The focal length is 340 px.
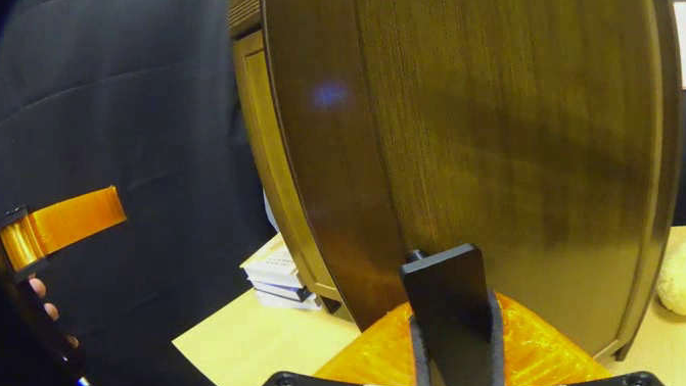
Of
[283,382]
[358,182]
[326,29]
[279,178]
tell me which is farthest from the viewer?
[279,178]

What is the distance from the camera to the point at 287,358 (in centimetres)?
55.5

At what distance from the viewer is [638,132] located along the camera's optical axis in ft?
0.534

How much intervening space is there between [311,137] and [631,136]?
21.6cm

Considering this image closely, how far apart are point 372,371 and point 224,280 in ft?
4.053

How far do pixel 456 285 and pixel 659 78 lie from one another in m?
0.234

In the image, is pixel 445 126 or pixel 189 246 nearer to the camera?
pixel 445 126

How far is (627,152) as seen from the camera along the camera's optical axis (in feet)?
0.548

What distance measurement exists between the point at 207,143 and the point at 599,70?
4.039 ft

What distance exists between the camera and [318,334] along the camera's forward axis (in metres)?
0.616

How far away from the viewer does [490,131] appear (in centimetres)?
14.6

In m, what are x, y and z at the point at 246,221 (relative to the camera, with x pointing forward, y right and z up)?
(1.231, -0.376, -0.124)

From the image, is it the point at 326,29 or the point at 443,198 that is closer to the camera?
the point at 326,29

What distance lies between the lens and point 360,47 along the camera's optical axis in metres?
0.122

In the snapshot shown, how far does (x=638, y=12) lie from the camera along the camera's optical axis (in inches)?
5.05

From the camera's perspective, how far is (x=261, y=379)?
0.505 m

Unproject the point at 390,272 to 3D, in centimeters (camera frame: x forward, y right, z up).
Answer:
(15.2, 2.0, -4.2)

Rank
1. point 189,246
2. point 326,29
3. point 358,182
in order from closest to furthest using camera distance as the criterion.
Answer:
point 326,29 → point 358,182 → point 189,246

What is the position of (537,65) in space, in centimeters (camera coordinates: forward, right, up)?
(13.8, 9.7, 7.6)

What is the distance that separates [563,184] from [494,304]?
10.3cm

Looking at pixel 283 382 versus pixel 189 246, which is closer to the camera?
pixel 283 382

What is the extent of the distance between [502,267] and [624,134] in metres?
0.139

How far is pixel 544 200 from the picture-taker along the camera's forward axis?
166 millimetres
